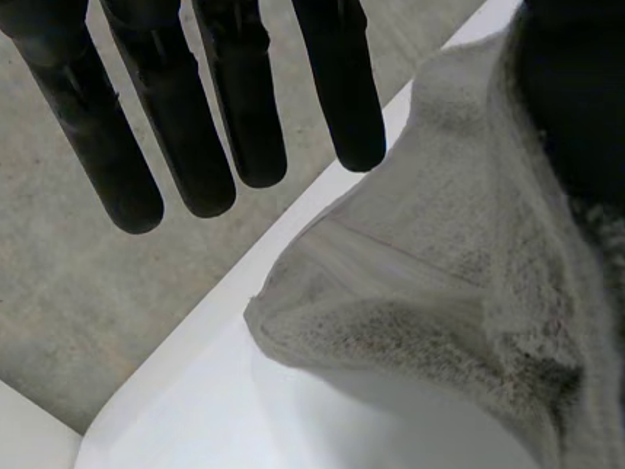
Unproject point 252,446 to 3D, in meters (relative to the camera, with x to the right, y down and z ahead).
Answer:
(-0.033, 0.117, 0.310)

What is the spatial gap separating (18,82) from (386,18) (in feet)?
1.271

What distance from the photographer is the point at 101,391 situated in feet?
2.064

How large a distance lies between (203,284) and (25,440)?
0.756 ft

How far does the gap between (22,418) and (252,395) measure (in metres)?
0.336

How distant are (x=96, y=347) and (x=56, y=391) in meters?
0.065

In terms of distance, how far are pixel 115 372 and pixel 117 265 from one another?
12.0cm

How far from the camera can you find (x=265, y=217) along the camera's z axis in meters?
0.644

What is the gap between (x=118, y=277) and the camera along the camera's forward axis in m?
0.617

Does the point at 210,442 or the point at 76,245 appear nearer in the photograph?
the point at 210,442

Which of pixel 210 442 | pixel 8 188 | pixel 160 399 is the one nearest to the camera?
pixel 210 442

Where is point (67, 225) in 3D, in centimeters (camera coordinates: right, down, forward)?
(-25.3, -0.9, 59.8)

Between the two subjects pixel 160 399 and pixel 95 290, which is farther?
pixel 95 290

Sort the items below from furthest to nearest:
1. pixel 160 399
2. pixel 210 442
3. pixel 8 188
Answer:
1. pixel 8 188
2. pixel 160 399
3. pixel 210 442

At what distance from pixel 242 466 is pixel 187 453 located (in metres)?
0.082

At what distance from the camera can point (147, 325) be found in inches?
24.83

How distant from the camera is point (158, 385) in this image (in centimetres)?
52.6

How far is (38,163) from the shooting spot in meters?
0.584

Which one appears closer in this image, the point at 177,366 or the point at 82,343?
the point at 177,366

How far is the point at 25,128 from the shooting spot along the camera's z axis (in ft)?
1.891

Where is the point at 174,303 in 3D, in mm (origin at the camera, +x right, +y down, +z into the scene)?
(-153, 77, 634)

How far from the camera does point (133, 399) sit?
21.79 inches

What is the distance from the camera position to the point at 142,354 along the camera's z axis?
0.632 metres
